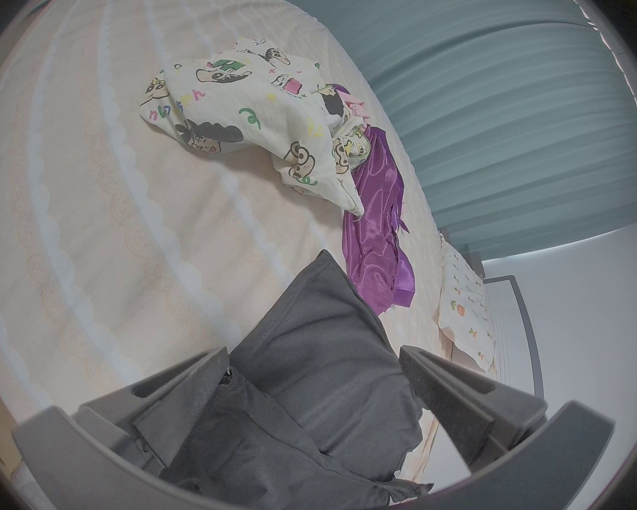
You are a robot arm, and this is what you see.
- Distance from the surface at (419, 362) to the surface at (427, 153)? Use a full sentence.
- Going straight from the surface at (427, 153) to the surface at (419, 362) covers 151.8 cm.
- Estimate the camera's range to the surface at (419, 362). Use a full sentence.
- The distance from the camera to the surface at (419, 362) comes out to 7.3 cm.
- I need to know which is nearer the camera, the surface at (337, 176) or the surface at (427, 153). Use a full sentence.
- Depth-wise, of the surface at (337, 176) and the surface at (427, 153), the nearer is the surface at (337, 176).
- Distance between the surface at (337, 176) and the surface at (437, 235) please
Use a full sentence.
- The surface at (437, 235) lies at a distance from the surface at (337, 176) of about 99.6 cm.
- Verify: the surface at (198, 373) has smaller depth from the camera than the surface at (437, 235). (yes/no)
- Yes.
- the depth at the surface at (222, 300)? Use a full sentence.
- The camera is separated from the surface at (222, 300) by 13.8 cm.
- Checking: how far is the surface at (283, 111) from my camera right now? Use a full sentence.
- In camera coordinates, the surface at (283, 111) has a depth of 13.3 cm.
